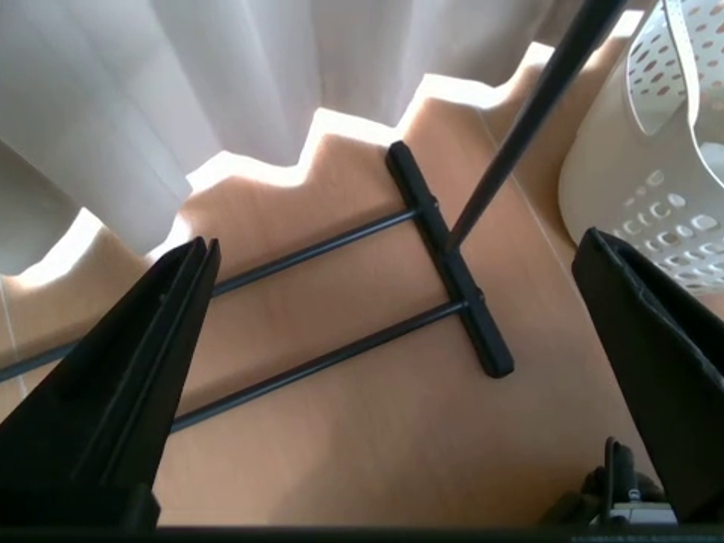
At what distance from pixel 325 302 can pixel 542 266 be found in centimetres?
34.5

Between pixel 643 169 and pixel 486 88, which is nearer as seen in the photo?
pixel 643 169

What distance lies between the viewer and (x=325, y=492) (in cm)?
67.3

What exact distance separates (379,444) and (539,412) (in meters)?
0.237

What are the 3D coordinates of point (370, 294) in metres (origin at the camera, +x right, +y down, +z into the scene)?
(0.012, 0.035, 0.755)

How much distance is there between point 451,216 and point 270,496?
1.624 ft

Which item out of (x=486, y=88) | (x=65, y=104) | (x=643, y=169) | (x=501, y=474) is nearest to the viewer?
(x=65, y=104)

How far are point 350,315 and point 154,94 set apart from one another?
1.293 feet

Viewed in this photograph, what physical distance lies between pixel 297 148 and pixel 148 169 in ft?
0.734

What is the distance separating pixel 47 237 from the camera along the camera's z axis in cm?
70.2

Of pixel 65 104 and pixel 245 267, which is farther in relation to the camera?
pixel 245 267

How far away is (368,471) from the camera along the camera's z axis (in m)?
0.684

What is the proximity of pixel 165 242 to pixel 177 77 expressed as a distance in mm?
274

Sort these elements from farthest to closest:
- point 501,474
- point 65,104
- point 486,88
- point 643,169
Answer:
point 486,88, point 501,474, point 643,169, point 65,104

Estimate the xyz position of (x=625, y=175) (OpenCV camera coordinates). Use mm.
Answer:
(307, -112, 575)

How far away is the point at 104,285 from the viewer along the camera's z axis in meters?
0.743

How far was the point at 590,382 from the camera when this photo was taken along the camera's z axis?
73.1 centimetres

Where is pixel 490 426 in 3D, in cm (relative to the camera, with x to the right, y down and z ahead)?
(18.4, 22.1, 70.7)

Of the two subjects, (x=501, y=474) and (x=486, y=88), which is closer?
(x=501, y=474)

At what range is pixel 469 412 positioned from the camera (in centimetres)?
71.2

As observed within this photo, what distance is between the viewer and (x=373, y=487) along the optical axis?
0.678 meters

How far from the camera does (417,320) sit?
2.410 ft

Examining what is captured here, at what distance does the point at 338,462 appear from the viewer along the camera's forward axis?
2.250 feet
